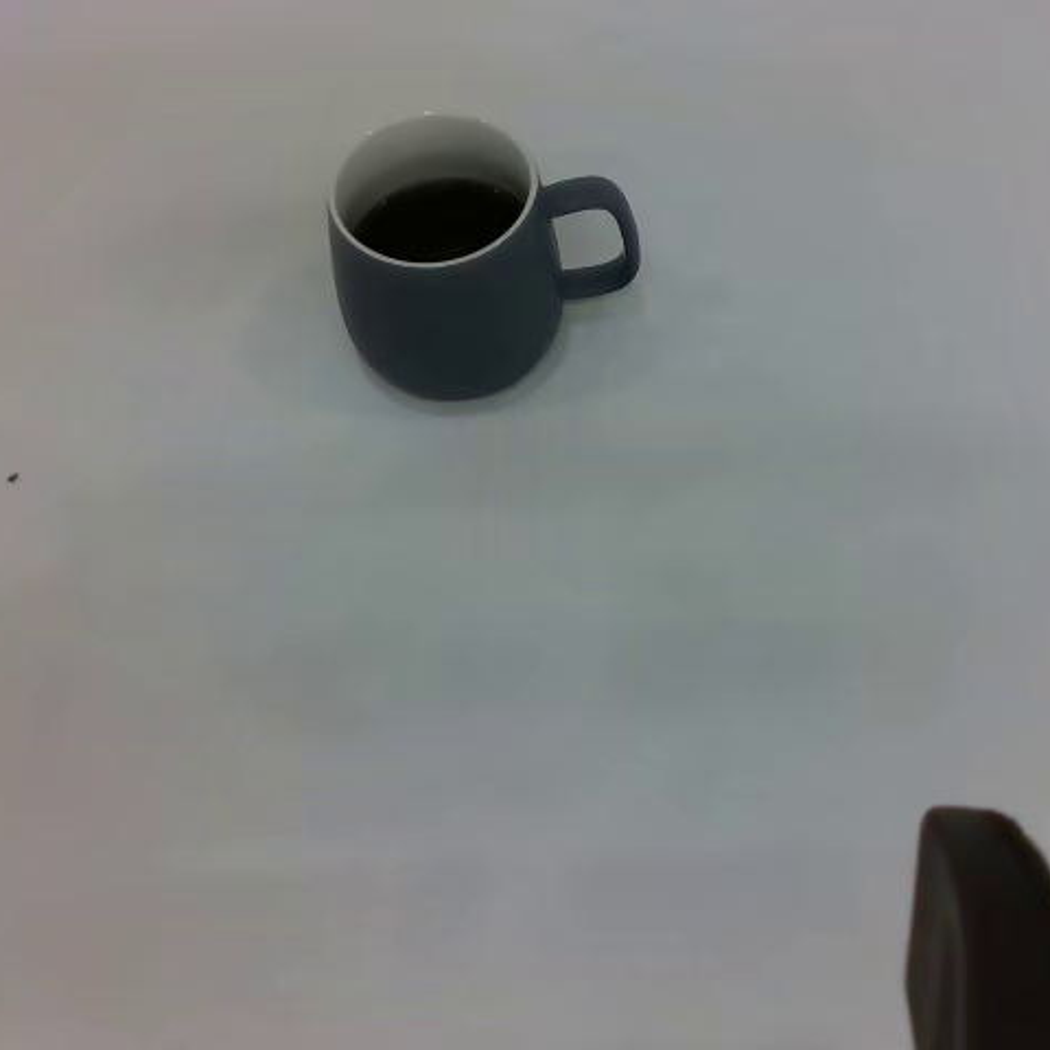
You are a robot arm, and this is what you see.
How wide must the gripper open to fit around the cup at <438, 309>?
=> 4.1 inches wide.
what is distance of the cup at <438, 309> to the camera
=> Roughly 20.5 inches.
